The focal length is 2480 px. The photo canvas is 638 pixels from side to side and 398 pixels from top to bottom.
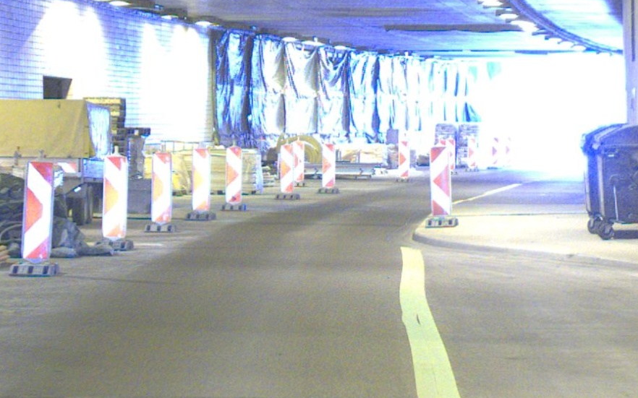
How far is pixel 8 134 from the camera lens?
37.4 metres

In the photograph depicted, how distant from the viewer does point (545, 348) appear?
1785 cm

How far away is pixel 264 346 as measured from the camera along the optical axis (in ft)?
57.8

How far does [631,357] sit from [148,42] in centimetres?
4251

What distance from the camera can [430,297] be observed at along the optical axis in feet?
75.4

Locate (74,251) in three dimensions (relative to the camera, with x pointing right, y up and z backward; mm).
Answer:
(-2877, -616, -29111)

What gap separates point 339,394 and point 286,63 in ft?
206

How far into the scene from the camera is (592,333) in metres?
19.3

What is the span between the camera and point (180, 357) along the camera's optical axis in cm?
1672

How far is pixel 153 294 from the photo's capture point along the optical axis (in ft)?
75.4

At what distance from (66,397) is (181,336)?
3.87 metres

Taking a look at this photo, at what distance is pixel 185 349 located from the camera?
56.7 ft

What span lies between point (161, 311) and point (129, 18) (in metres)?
37.1

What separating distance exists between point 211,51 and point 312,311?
1807 inches

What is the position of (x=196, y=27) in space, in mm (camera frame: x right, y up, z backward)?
(-3204, 4447, -64679)

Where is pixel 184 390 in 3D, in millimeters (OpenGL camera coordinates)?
(-790, -1119, -14577)

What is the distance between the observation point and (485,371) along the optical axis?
1600 cm
